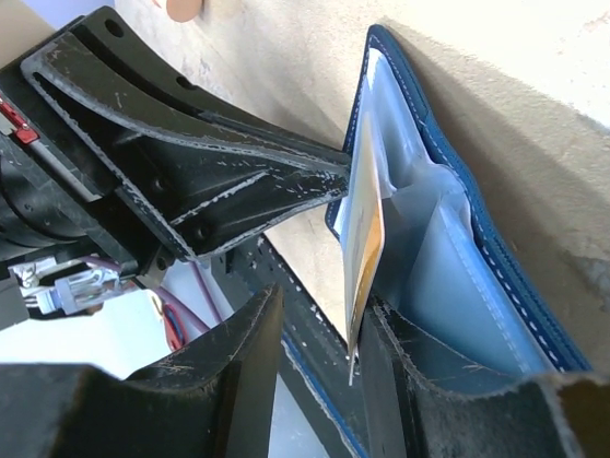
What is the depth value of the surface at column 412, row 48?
145 millimetres.

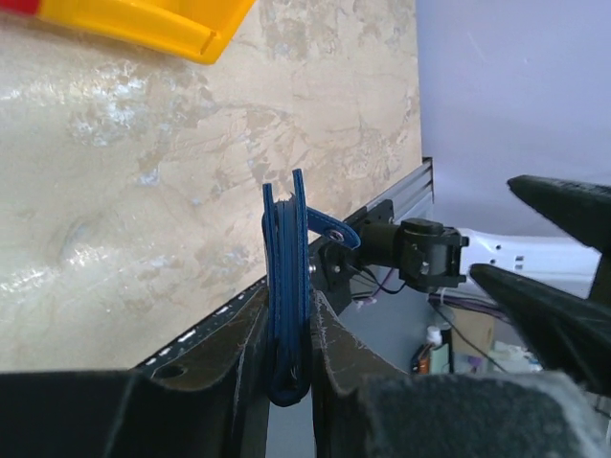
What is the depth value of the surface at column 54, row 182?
245 millimetres.

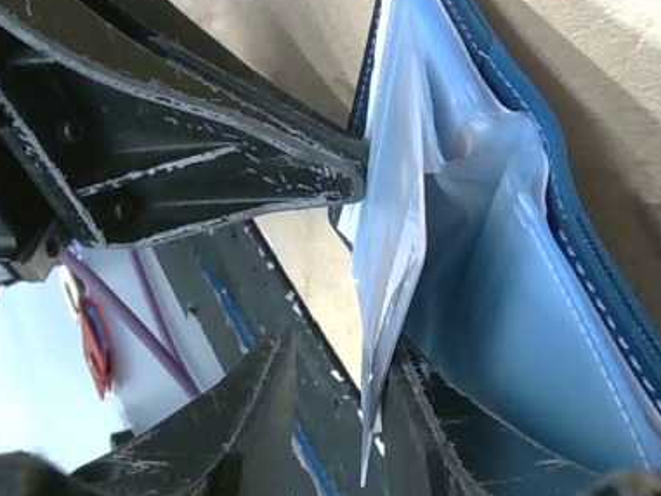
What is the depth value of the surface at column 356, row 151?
188 millimetres.

